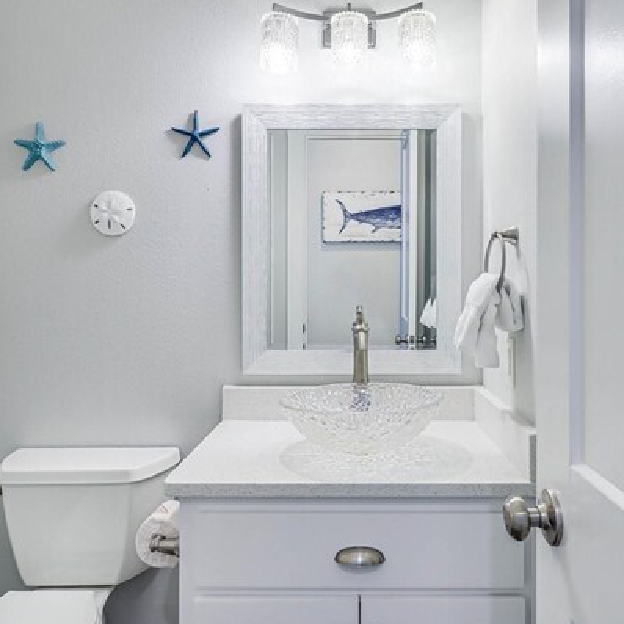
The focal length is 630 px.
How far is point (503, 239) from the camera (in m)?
1.457
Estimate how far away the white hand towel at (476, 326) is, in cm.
139.1
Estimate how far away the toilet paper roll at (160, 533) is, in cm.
147.2
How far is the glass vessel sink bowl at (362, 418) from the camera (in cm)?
137.0
